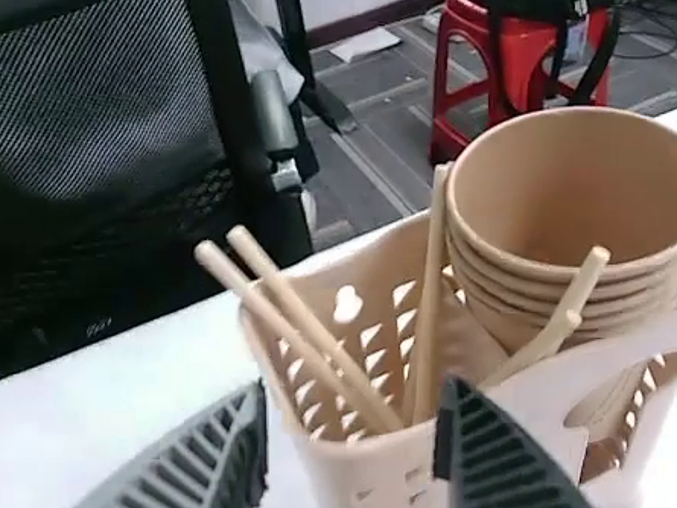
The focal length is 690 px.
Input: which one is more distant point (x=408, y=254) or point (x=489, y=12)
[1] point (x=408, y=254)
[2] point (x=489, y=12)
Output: [2] point (x=489, y=12)
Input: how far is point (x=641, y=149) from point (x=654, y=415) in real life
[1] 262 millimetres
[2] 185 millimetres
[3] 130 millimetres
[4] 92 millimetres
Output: [4] 92 millimetres
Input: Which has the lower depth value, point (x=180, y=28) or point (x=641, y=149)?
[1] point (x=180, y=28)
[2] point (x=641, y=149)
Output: [2] point (x=641, y=149)
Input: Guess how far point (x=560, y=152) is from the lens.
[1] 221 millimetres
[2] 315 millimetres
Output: [1] 221 millimetres
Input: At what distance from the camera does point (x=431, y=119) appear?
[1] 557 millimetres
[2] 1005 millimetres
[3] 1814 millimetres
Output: [3] 1814 millimetres
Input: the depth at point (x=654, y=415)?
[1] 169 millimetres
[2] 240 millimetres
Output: [2] 240 millimetres
